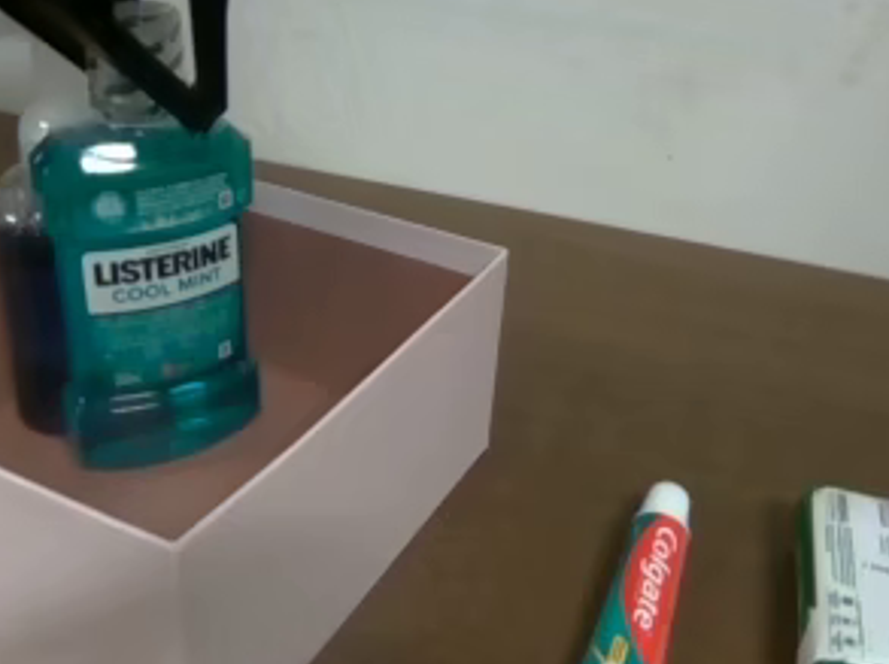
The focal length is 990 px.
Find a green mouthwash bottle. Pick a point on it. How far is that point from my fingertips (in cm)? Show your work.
Where the fingertips would meet: at (426, 655), depth: about 9.5 cm
Green mouthwash bottle: at (144, 186), depth: about 33.5 cm
Forward = object depth - fingertip depth = 33.5 - 9.5 = 24.0 cm
Right of the fingertips: about -9.6 cm
Down from the fingertips: about -7.1 cm
Straight-line distance = sqrt(forward^2 + right^2 + down^2) = sqrt(24.0^2 + (-9.6)^2 + (-7.1)^2) = 26.8 cm
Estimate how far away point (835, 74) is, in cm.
55.1
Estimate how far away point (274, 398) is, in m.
0.437
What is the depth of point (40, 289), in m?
0.364
